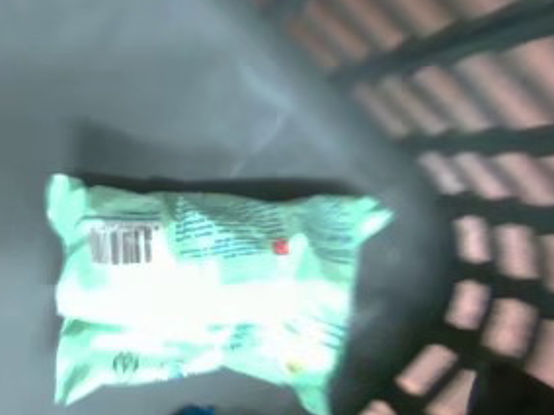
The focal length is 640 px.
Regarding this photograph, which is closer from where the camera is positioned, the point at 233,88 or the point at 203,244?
the point at 203,244

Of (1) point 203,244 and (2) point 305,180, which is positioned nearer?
(1) point 203,244

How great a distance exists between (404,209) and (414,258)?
0.066ft

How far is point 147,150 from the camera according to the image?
24.8 cm

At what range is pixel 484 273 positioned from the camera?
239mm

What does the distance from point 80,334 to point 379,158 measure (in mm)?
133

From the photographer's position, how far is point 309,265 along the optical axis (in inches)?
9.20

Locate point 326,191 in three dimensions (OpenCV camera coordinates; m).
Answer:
(0.019, -0.006, 0.262)

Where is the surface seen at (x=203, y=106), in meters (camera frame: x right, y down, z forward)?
(-0.029, -0.040, 0.250)

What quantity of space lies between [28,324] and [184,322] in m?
0.069

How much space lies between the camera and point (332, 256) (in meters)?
0.239

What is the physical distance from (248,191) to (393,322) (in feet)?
0.252

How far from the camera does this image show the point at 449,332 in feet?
0.822

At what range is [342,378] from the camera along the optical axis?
0.266 meters

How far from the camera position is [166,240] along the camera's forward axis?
0.223m

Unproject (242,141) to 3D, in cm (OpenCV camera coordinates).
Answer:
(-1.4, -2.7, 25.5)

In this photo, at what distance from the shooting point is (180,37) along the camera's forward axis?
0.242m

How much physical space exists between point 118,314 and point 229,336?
42mm

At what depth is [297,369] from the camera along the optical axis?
0.242m

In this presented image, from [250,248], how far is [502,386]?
137mm
